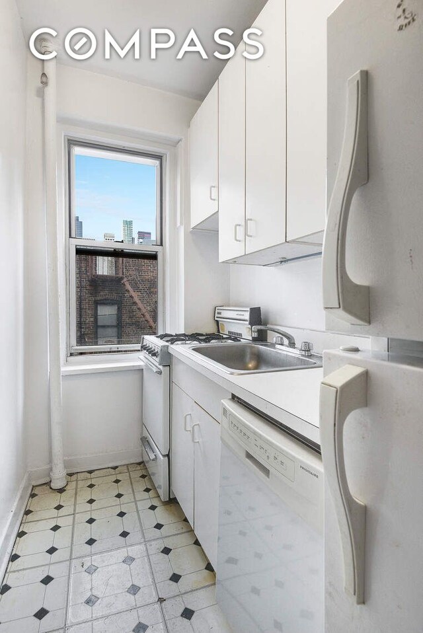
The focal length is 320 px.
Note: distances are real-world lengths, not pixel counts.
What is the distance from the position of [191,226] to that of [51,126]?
1124 millimetres

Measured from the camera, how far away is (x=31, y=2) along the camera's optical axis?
1787mm

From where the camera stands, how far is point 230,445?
1067mm

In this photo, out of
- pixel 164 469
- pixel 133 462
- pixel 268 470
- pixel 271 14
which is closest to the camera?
pixel 268 470

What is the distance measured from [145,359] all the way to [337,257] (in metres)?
1.95

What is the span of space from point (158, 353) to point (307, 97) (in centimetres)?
142

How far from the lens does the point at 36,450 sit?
220cm

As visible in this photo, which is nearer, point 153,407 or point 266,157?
point 266,157

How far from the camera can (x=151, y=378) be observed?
221 cm

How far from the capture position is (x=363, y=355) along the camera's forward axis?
52 centimetres

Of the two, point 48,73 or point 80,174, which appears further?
point 80,174

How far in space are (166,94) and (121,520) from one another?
9.74 feet

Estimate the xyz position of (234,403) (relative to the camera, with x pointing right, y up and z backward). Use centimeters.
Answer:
(8, -30, -111)

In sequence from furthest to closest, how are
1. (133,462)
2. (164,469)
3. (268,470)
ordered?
(133,462) → (164,469) → (268,470)

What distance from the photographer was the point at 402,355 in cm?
50

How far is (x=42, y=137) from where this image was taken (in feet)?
7.09

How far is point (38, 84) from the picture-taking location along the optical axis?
7.00ft

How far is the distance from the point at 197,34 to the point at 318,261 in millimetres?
1654

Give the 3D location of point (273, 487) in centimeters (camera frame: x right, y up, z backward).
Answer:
(16, -44, -82)

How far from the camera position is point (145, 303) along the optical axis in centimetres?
271

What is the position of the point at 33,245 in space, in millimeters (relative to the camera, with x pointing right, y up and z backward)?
(-1193, 476, -2152)

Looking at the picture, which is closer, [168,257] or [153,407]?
[153,407]

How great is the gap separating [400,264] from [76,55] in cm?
269
